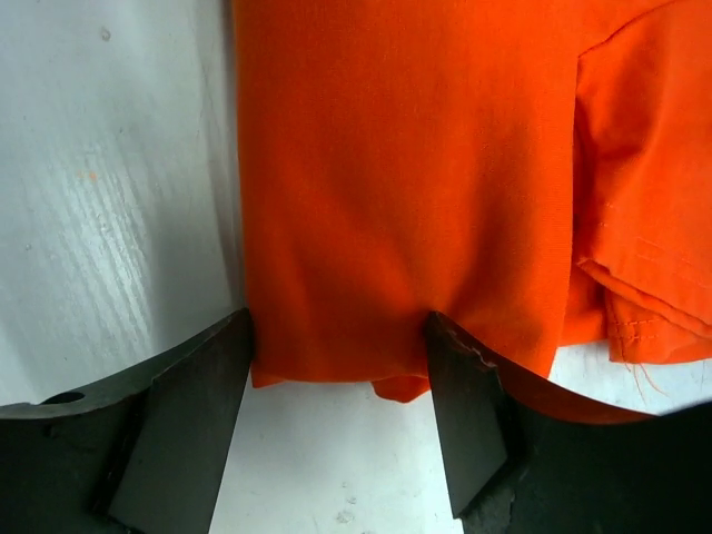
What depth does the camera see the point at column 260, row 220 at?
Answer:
0.129 metres
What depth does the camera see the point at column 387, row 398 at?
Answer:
0.163 metres
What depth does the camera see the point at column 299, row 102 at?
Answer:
0.120 metres
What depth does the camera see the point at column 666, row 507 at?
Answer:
0.040 metres
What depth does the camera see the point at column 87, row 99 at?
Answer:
0.125 metres
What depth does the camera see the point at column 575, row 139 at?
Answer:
0.155 metres
